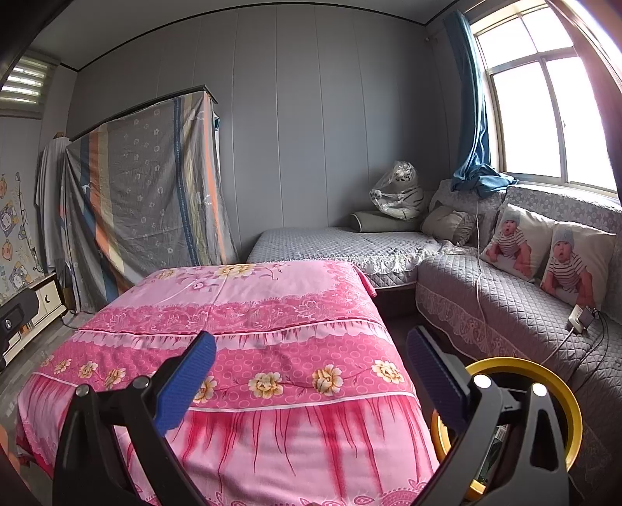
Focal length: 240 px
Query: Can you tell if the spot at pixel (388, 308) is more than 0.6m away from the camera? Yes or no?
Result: Yes
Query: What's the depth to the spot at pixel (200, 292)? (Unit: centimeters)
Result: 59cm
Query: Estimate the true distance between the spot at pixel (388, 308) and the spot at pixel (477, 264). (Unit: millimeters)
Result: 580mm
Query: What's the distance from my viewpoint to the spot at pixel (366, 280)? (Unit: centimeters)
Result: 87cm
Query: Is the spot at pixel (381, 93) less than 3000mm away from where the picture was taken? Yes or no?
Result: Yes
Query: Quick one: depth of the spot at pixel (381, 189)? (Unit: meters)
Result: 1.85m
